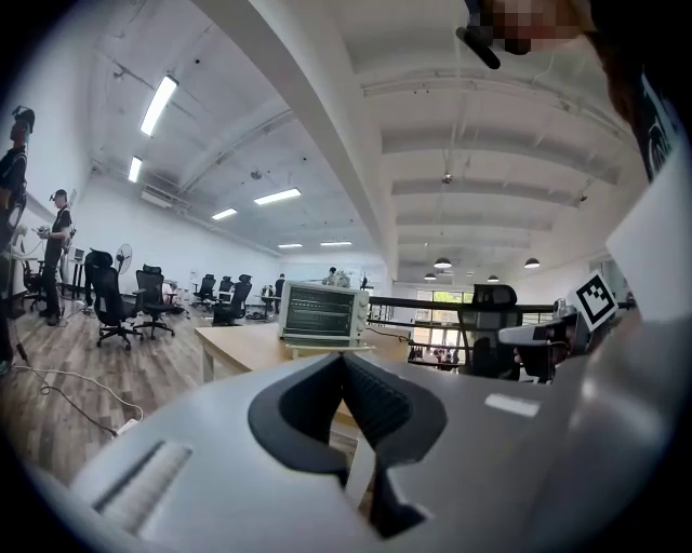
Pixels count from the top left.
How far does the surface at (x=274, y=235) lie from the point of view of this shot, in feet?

21.4 feet

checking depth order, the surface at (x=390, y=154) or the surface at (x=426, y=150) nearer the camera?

the surface at (x=426, y=150)

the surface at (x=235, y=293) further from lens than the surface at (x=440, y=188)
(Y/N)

N

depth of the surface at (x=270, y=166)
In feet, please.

10.3 feet

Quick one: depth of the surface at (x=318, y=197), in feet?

14.2 feet

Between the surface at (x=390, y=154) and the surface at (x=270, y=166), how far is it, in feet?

8.6 feet

